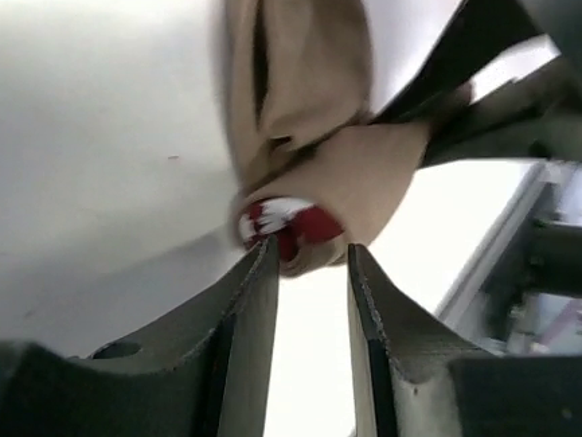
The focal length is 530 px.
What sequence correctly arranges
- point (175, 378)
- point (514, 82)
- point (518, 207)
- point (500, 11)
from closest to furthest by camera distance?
1. point (175, 378)
2. point (500, 11)
3. point (514, 82)
4. point (518, 207)

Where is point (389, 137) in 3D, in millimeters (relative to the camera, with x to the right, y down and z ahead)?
(35, -29, 185)

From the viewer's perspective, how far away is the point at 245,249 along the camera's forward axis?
17.7 centimetres

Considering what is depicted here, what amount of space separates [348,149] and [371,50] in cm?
5.4

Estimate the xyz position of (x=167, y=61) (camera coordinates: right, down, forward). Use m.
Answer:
(-0.036, -0.046, 0.154)

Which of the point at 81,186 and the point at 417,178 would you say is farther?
the point at 417,178

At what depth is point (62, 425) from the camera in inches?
1.68

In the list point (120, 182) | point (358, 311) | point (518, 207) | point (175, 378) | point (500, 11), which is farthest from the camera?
point (518, 207)

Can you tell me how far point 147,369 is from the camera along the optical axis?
6.3 centimetres

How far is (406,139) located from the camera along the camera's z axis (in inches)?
7.34

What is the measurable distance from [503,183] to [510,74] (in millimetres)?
86

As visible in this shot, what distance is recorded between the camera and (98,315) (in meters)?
0.14

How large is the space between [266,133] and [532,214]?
1.196 feet

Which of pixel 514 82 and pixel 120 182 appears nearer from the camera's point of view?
pixel 120 182

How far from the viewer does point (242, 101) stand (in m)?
0.17

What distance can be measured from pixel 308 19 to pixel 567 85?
0.293ft

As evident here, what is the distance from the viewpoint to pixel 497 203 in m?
0.40

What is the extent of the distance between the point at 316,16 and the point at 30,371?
0.17 meters

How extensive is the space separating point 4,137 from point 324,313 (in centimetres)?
14.2

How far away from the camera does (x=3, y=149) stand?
0.401 ft

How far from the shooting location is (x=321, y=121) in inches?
7.37

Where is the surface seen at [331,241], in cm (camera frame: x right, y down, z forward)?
(1.2, 0.7, 16.0)

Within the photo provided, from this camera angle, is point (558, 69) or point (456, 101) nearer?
point (558, 69)
